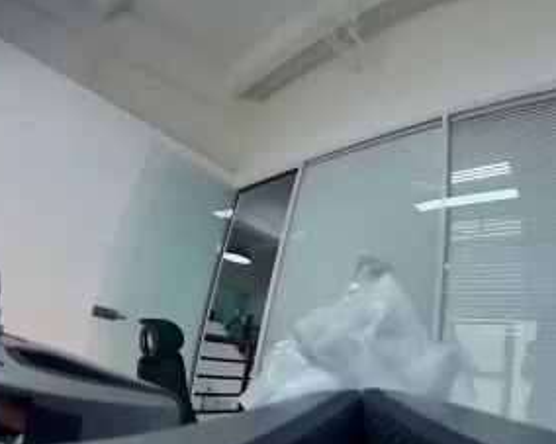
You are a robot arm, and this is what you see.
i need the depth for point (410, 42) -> 186.9 centimeters.
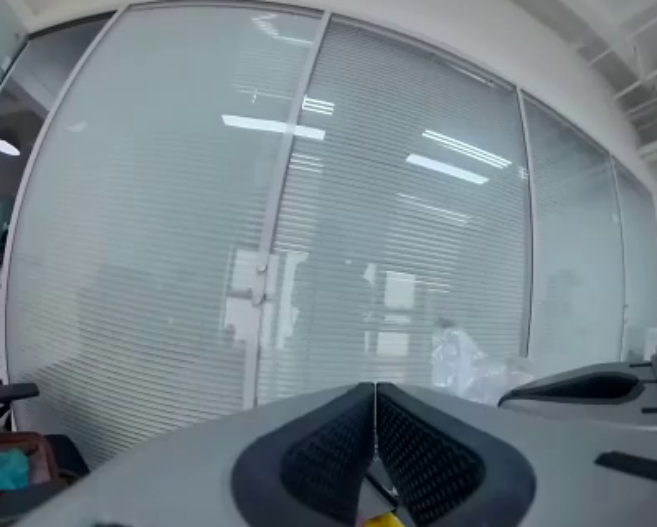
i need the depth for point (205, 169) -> 77.0 centimeters.
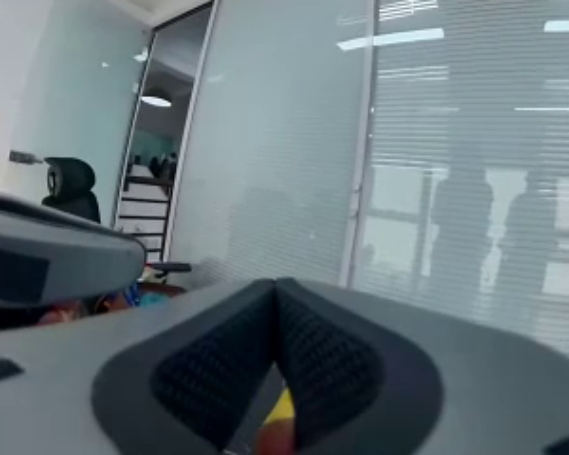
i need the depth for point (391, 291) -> 101.2 centimeters.
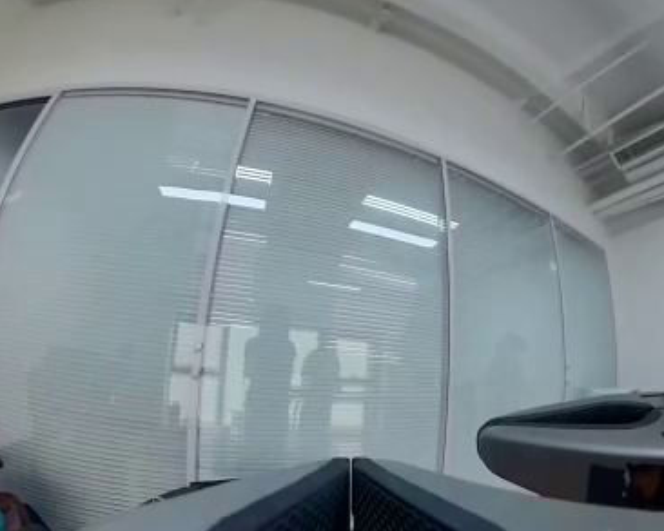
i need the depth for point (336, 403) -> 98.0 centimeters.
